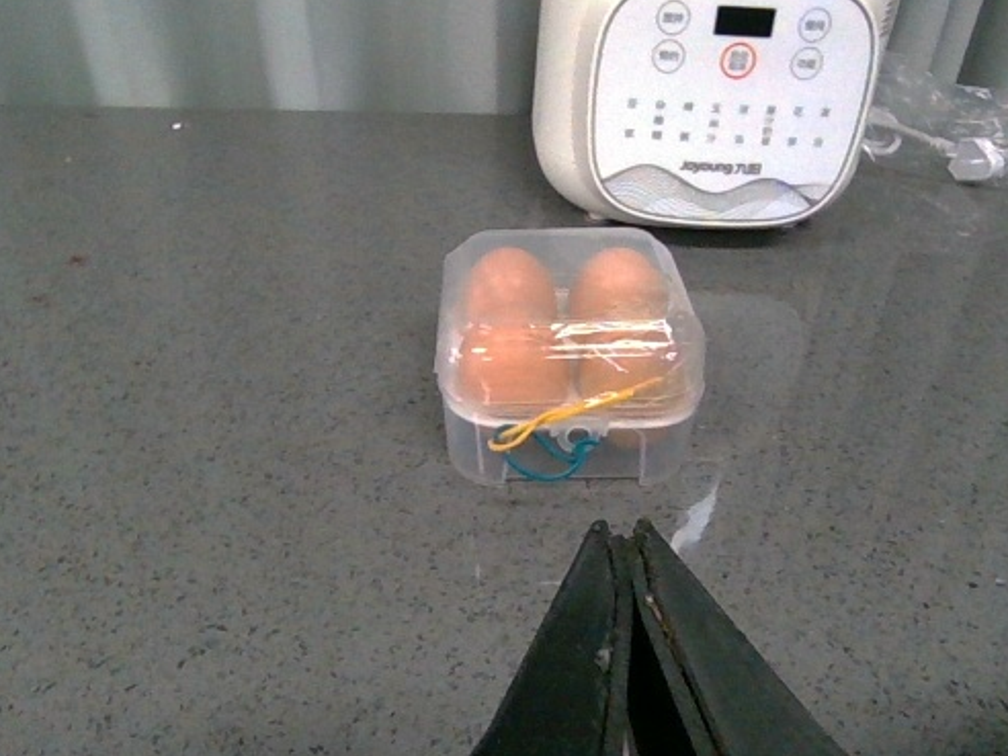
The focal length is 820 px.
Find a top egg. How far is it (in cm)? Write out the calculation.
Position in the image: (511, 285)
Edge pixels: (466, 284), (554, 284)
Size in the image = 554 - 466 = 88 px
Real size ≈ 3.6 cm
Depth = focal length * real size / size in the image = 820 * 3.6 / 88 = 33.5 cm
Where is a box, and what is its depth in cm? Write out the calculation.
Position in the image: (570, 337)
Edge pixels: (437, 357), (703, 354)
Size in the image = sqrt((703 - 437)^2 + (357 - 354)^2) = 266 px
Real size ≈ 9.9 cm
Depth = focal length * real size / size in the image = 820 * 9.9 / 266 = 30.5 cm
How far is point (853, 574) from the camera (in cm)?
28.6
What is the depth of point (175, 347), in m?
0.388
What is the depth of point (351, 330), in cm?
40.6
